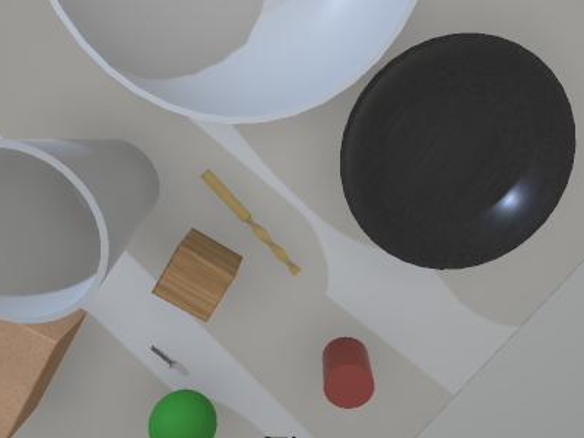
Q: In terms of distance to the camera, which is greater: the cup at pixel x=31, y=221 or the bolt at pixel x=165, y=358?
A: The bolt is more distant.
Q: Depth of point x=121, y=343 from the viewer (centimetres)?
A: Somewhere near 32.0 cm.
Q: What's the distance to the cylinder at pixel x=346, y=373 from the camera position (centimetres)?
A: It's roughly 28.3 cm from the lens.
